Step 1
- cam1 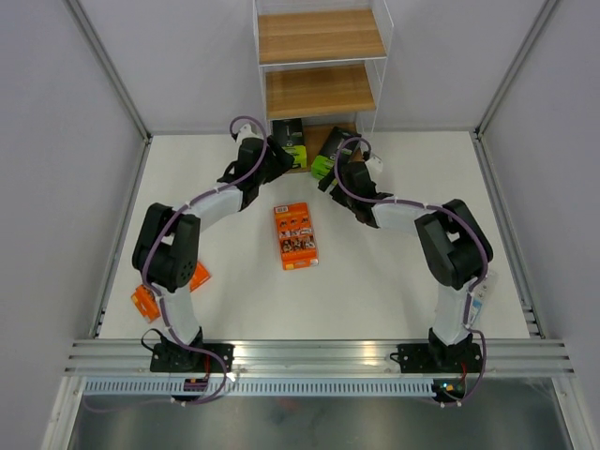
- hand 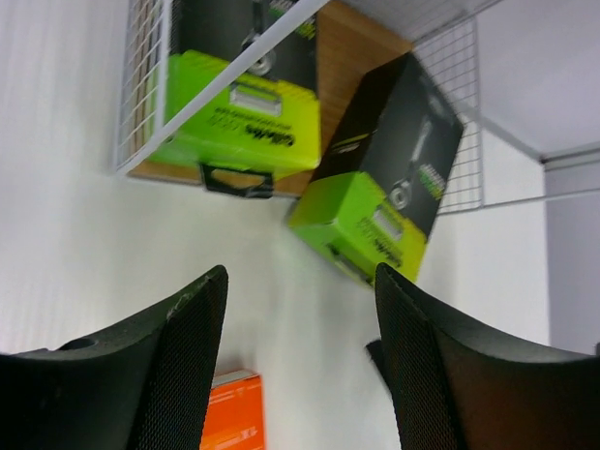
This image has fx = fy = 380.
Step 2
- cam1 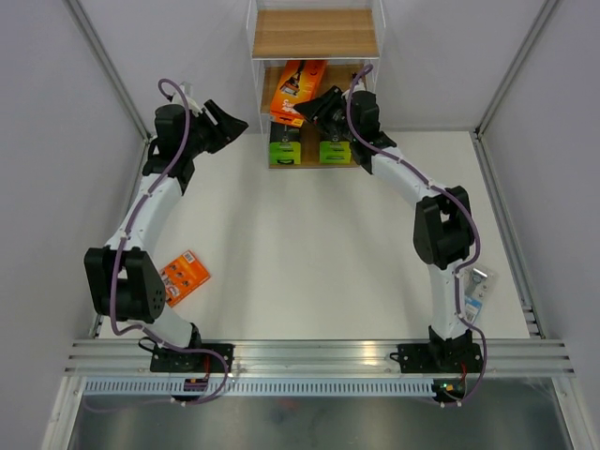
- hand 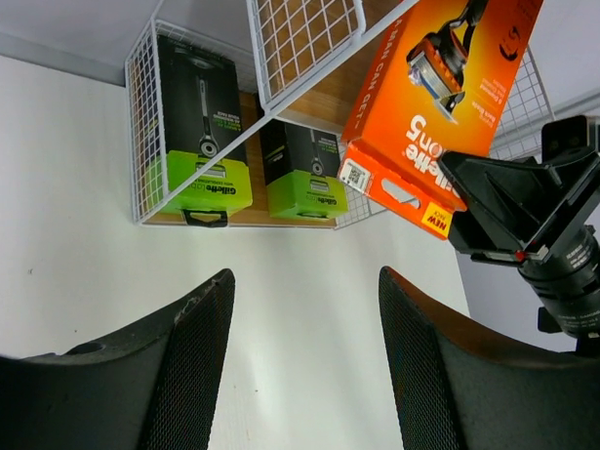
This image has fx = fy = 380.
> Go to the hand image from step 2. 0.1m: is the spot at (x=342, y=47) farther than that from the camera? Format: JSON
{"result": true}
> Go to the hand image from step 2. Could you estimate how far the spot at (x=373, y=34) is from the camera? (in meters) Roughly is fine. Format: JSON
{"result_m": 0.17}
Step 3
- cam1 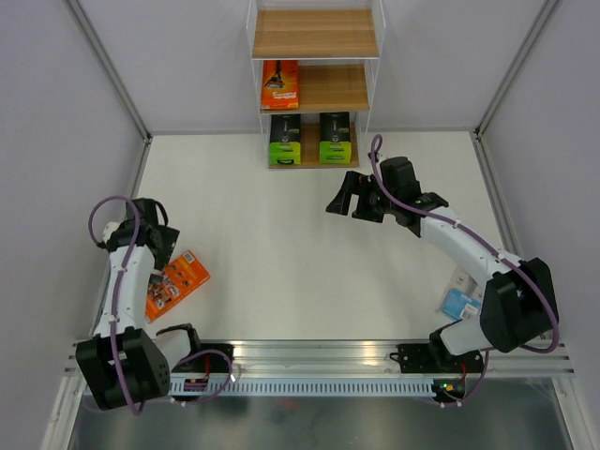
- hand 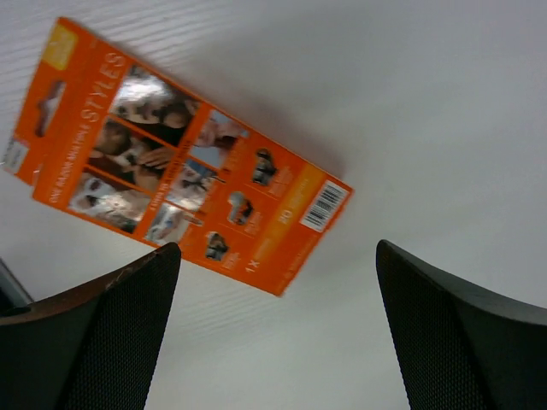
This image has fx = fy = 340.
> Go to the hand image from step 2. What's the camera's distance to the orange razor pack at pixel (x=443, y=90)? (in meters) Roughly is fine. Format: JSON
{"result_m": 0.24}
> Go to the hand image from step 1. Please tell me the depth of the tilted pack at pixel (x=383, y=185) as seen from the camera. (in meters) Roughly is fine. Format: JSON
{"result_m": 0.28}
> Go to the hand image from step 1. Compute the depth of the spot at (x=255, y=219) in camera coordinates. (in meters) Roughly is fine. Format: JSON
{"result_m": 0.29}
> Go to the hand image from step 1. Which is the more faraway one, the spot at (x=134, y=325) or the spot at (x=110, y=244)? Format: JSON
{"result": "spot at (x=110, y=244)"}
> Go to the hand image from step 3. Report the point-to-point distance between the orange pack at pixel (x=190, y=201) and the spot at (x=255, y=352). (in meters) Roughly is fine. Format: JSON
{"result_m": 0.17}
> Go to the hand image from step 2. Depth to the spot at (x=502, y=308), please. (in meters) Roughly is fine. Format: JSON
{"result_m": 0.83}
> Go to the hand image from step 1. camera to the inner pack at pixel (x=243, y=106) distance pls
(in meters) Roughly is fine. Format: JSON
{"result_m": 0.21}
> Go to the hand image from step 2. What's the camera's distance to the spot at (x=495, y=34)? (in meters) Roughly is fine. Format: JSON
{"result_m": 0.26}
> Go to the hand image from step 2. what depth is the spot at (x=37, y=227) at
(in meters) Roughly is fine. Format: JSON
{"result_m": 0.34}
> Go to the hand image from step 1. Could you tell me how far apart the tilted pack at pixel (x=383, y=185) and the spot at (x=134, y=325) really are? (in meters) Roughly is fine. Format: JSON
{"result_m": 0.23}
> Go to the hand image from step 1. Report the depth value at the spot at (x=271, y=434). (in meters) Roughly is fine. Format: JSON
{"result_m": 0.28}
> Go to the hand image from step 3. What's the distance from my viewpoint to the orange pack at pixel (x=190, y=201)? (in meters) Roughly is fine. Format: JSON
{"result_m": 0.21}
